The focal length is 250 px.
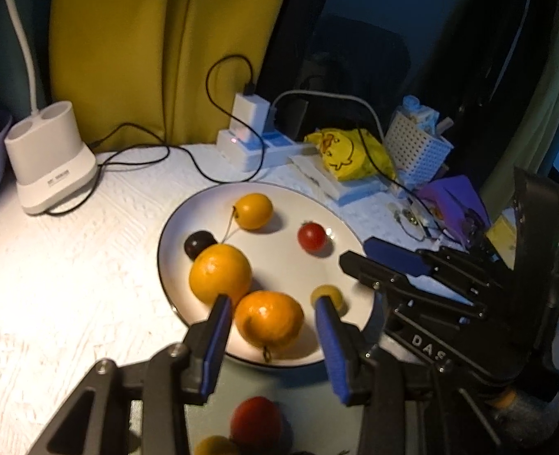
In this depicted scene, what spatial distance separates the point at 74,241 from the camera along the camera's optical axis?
0.166 metres

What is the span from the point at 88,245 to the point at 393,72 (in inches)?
26.86

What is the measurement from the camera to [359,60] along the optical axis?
422 mm

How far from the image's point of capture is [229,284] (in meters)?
0.148

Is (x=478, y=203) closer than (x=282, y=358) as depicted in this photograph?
No

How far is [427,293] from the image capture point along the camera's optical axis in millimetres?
123

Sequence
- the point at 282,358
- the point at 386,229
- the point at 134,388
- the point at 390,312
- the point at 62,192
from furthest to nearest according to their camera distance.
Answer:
1. the point at 386,229
2. the point at 62,192
3. the point at 282,358
4. the point at 390,312
5. the point at 134,388

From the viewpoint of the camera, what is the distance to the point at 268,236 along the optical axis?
0.234 m

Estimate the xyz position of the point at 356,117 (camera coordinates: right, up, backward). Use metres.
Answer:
(0.129, 0.185, -0.379)

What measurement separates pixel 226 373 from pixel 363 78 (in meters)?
0.577

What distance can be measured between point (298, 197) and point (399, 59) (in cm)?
51.9

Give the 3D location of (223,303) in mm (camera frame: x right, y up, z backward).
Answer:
(-25, -33, -106)

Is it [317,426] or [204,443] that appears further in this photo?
[317,426]

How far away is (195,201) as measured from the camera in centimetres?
20.7

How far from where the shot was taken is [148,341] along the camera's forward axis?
5.49 inches

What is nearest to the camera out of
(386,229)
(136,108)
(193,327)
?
(193,327)

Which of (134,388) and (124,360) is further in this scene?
(124,360)

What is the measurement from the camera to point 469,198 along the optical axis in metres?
0.396

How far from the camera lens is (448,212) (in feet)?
1.118

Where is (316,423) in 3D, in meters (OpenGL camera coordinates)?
(0.026, -0.130, -0.130)

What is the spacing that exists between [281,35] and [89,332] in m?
0.415

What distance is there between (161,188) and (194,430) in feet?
0.742

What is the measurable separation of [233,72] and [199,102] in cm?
5.8
